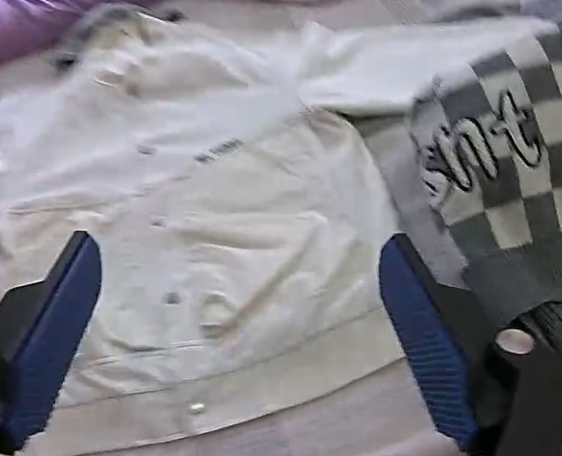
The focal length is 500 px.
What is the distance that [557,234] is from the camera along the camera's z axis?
17.52 inches

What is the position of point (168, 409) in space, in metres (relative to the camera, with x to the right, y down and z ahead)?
(-0.105, 0.184, 0.467)

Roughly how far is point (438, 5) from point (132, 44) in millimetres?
512

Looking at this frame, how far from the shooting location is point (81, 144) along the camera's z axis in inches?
26.14

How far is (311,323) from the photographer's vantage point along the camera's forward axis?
0.485m

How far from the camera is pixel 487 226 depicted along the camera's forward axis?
0.467 meters

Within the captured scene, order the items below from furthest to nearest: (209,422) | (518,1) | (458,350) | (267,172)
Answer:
(518,1) > (267,172) > (209,422) > (458,350)

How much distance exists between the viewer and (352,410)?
17.46 inches

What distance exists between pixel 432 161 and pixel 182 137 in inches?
12.52

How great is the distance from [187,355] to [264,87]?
38.4cm

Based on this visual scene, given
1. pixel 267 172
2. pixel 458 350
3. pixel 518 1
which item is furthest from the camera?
pixel 518 1

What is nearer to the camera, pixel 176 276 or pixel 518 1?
pixel 176 276

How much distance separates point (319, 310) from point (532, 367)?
0.391 metres

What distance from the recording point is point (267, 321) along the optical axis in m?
0.480

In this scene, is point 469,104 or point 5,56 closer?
point 469,104

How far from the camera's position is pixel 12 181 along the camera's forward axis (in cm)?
63.7

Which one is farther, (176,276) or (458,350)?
(176,276)

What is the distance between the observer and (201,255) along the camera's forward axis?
0.527 meters

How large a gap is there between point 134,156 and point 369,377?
0.395 meters

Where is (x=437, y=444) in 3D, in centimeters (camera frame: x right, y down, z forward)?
(14.2, 20.3, 41.4)

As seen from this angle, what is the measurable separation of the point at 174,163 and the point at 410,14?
0.444 meters

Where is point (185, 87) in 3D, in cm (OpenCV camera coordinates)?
(-14.0, -20.4, 70.3)

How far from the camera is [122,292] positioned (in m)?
0.515
